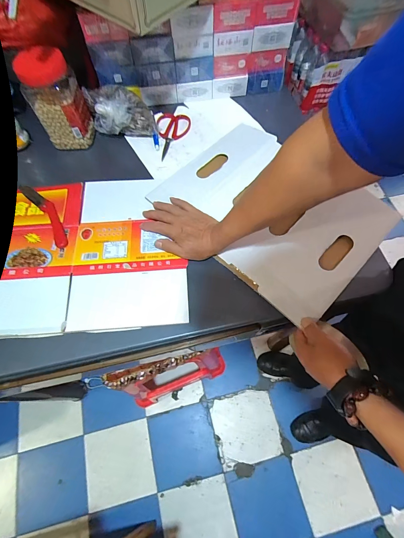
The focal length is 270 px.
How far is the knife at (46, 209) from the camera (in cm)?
54.2
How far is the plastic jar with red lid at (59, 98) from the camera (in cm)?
57.7
